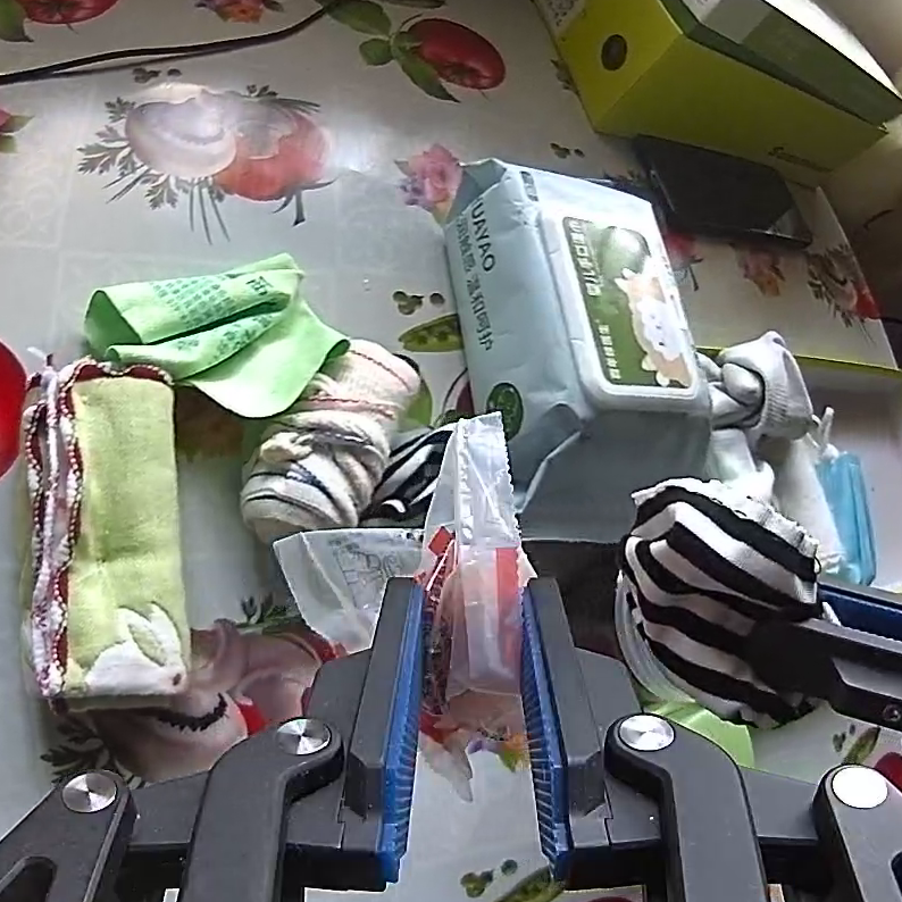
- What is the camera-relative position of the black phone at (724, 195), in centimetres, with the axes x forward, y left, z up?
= [46.1, -18.8, 16.3]
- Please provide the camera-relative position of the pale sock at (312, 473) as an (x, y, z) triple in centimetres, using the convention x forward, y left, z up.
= [22.9, 5.0, -1.7]
